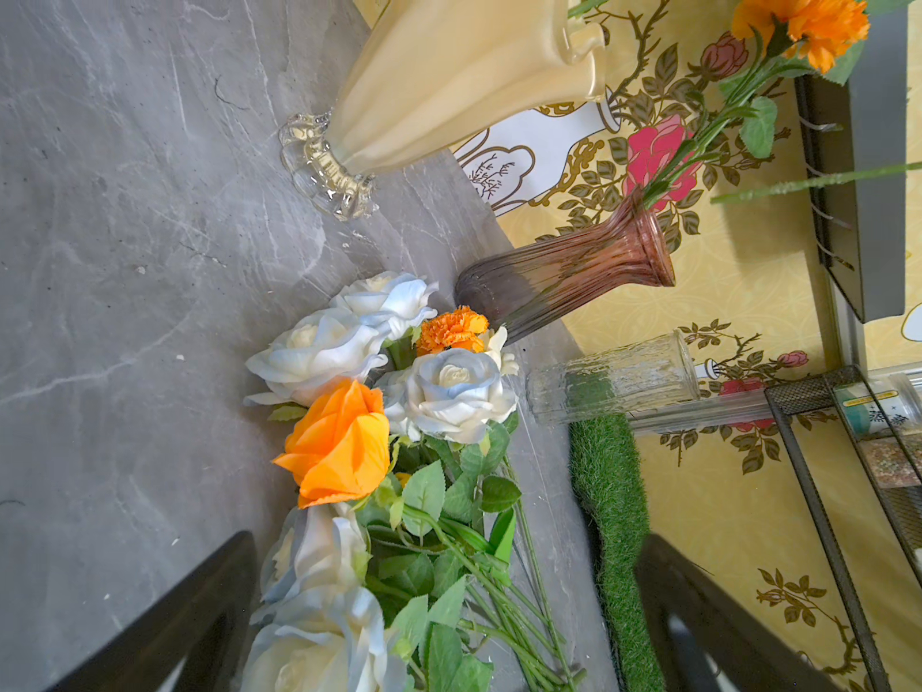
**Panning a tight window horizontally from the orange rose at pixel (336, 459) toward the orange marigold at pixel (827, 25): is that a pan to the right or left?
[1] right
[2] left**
1

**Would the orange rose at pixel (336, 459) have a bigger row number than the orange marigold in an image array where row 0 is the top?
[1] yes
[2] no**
1

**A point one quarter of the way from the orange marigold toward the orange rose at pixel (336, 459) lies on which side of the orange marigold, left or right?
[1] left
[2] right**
1

